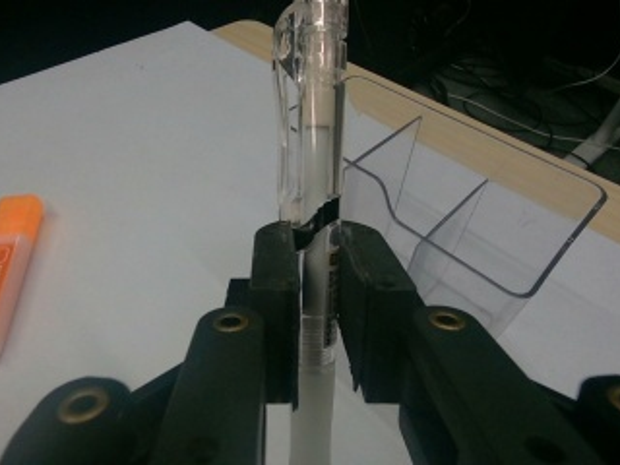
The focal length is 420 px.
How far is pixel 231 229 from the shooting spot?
28.4 cm

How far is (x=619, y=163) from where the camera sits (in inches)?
58.09

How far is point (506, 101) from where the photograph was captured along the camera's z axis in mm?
1663

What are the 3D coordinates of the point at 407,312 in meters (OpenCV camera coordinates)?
(0.017, 0.014, 0.075)

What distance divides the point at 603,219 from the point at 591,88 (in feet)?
5.804

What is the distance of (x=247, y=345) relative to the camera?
2.52 inches

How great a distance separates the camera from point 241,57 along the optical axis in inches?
17.64

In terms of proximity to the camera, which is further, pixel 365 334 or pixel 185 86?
pixel 185 86

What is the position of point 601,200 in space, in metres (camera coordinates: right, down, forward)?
(0.112, -0.012, 0.171)

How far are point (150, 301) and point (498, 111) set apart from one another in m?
1.667

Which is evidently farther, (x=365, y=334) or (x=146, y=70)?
(x=146, y=70)

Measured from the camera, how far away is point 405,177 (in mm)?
255

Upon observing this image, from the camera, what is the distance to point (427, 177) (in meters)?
0.244

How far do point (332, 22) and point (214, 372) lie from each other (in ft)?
0.202

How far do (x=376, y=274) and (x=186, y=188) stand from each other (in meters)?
0.254

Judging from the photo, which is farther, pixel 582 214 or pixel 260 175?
pixel 260 175

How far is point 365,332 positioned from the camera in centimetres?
7.7
